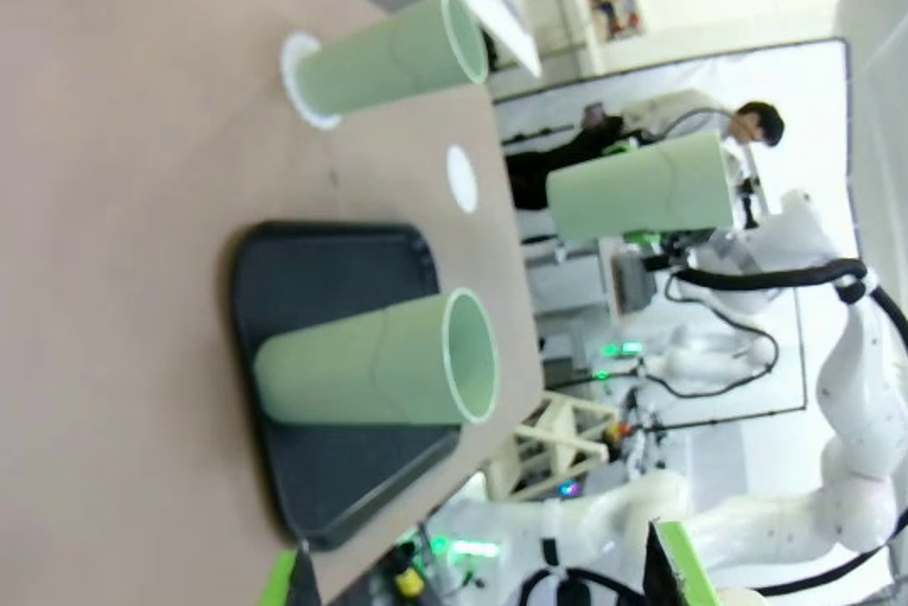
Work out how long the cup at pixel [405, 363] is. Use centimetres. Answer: 17.2
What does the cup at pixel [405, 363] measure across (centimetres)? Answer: 7.3
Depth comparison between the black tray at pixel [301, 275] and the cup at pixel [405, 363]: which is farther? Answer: black tray
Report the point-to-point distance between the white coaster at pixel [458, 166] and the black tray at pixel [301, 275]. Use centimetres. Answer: 42.9
